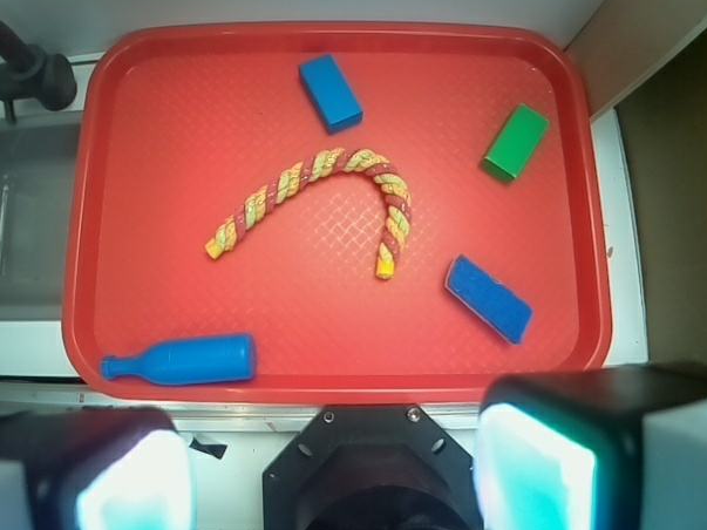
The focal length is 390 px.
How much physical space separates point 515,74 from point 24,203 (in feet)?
1.43

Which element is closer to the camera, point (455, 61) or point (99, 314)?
point (99, 314)

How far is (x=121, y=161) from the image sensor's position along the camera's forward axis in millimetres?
301

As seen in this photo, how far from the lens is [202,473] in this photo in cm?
27.3

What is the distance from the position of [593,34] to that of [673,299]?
0.719ft

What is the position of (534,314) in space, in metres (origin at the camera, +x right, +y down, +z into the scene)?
(0.139, 0.038, 0.298)

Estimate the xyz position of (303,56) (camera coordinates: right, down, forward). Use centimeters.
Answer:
(-4.2, -17.4, 32.0)

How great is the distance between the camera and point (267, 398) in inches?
10.73

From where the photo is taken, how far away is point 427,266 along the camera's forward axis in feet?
0.98

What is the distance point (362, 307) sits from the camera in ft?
0.96

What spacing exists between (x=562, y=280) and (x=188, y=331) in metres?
0.29

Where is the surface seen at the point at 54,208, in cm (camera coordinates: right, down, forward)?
(-25.3, -4.9, 30.5)

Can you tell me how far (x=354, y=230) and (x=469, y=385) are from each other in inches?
5.61

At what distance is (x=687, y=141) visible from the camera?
26.6cm

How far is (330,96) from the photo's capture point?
30.4 cm

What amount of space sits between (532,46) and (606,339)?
0.24 m

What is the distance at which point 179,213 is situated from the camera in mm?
296

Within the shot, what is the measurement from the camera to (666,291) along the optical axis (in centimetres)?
28.9

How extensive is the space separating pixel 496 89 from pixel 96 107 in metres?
0.33
